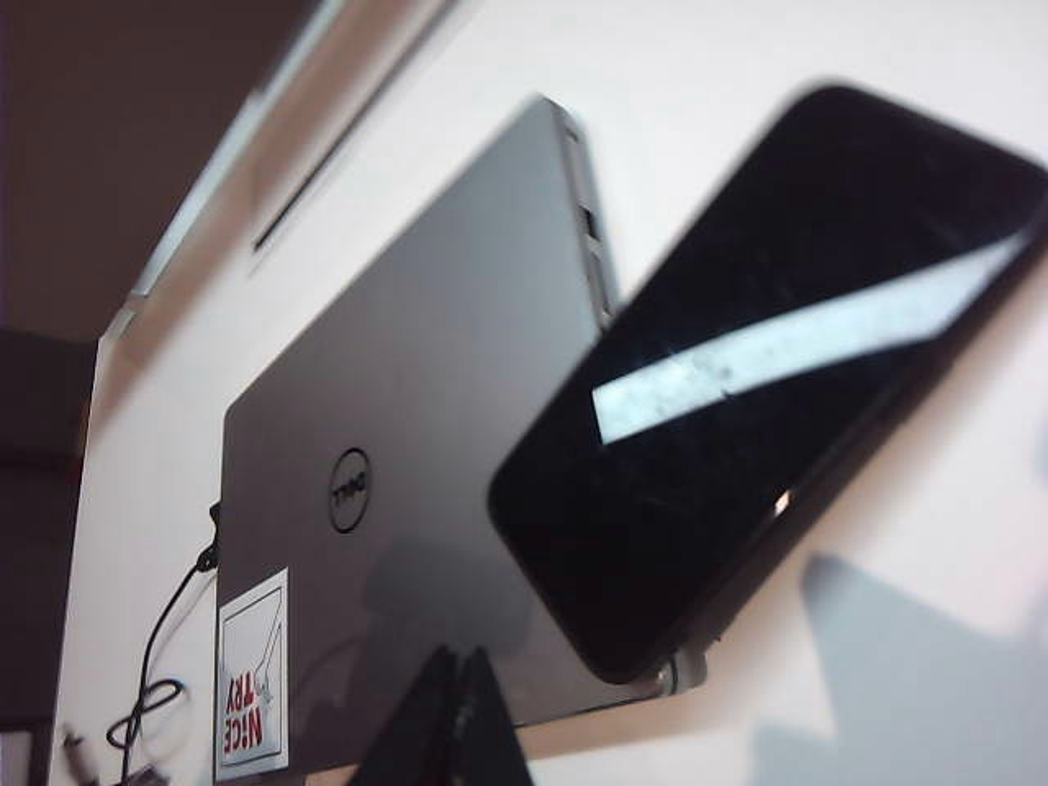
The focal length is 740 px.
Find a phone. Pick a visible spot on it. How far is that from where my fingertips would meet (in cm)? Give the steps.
Where the fingertips would meet: pixel (463, 680), depth ≈ 9.6 cm
Phone: pixel (754, 377), depth ≈ 19.5 cm
Ahead = object depth - fingertip depth = 19.5 - 9.6 = 9.9 cm
Right of the fingertips ≈ 6.7 cm
Down from the fingertips ≈ -4.1 cm
Total distance = √(ahead² + right² + down²) = √(9.9² + 6.7² + (-4.1)²) = 12.6 cm
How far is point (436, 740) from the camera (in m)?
0.084
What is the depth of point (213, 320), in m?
0.638
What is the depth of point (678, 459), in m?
0.203
